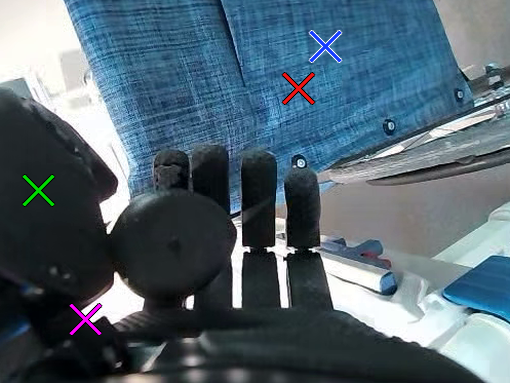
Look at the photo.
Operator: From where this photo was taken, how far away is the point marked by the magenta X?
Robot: 6.0 cm.
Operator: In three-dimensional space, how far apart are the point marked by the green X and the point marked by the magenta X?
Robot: 2.8 cm.
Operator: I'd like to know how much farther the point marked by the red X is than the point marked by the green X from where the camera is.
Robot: 21.0 cm.
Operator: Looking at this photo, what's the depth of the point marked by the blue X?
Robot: 28.4 cm.
